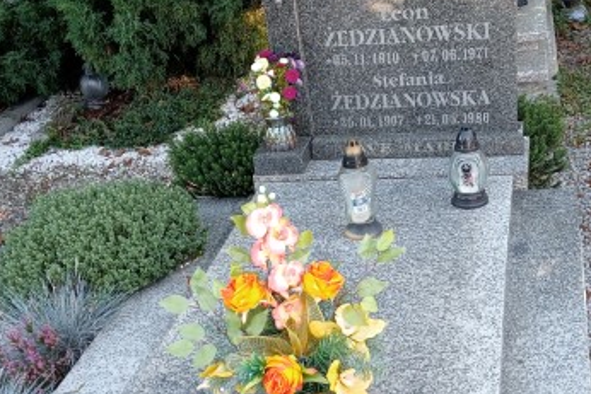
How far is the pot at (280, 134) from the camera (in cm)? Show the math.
Edges: (263, 137), (297, 137)
Actual size ≈ 10.7 cm
Size in the image = 297 - 263 = 34 px
Focal length ≈ 880 px
Depth = focal length · actual size / size in the image = 880 · 10.7 / 34 = 276.9 cm
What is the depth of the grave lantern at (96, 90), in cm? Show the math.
Edges: (89, 65), (89, 108)
Actual size ≈ 20.9 cm
Size in the image = 108 - 65 = 43 px
Depth = focal length · actual size / size in the image = 880 · 20.9 / 43 = 427.7 cm
